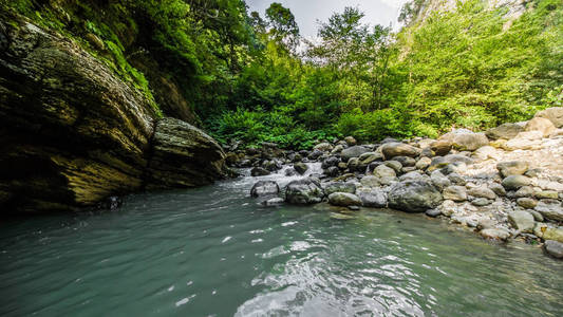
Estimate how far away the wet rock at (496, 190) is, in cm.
328.5
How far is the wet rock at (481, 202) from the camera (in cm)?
317.2
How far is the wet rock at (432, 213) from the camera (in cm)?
319.4
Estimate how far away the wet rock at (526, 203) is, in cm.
286.2
